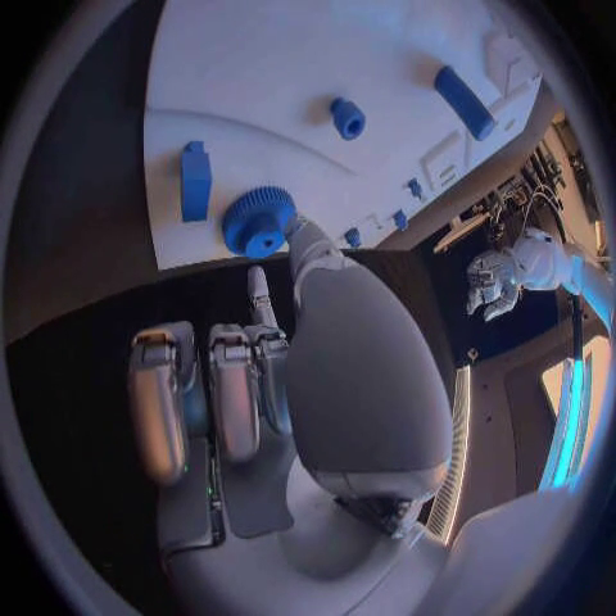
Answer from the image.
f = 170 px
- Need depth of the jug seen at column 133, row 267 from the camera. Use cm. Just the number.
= jug not found
- Point to a blue gear, then give the depth in cm.
= column 262, row 222, 11.2 cm
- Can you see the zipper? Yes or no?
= no
